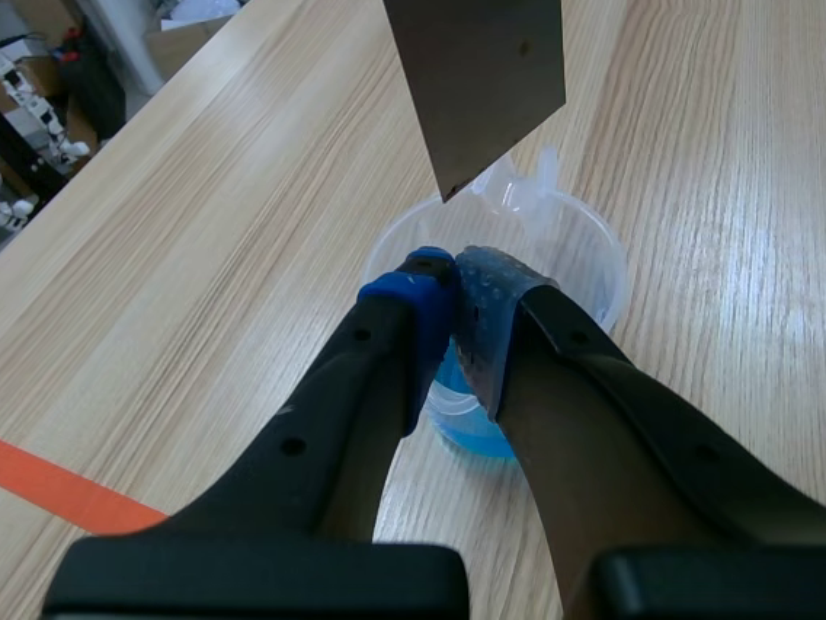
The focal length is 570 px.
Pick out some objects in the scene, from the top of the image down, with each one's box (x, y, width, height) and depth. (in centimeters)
cardboard box: [145, 16, 86, 63]; 205.0 cm
clear plastic cup: [362, 148, 266, 309]; 23.0 cm

